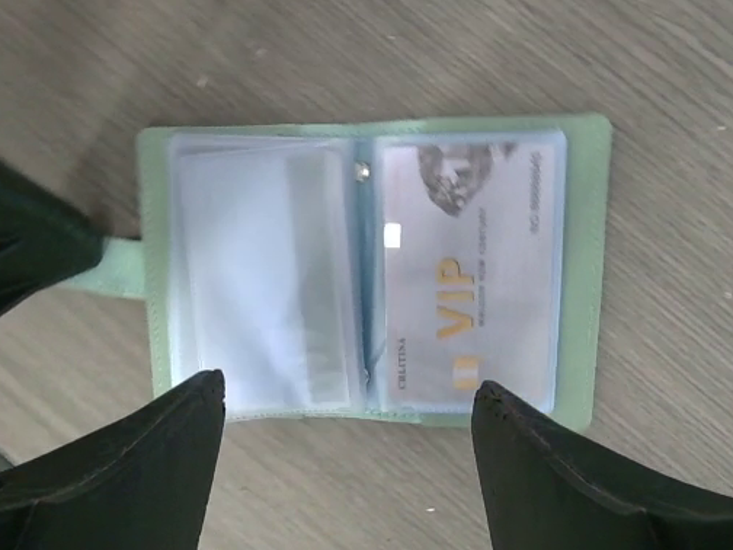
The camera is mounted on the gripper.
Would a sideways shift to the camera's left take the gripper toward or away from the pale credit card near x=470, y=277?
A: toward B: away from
B
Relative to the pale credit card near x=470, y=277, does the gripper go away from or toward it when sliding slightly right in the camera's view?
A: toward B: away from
A
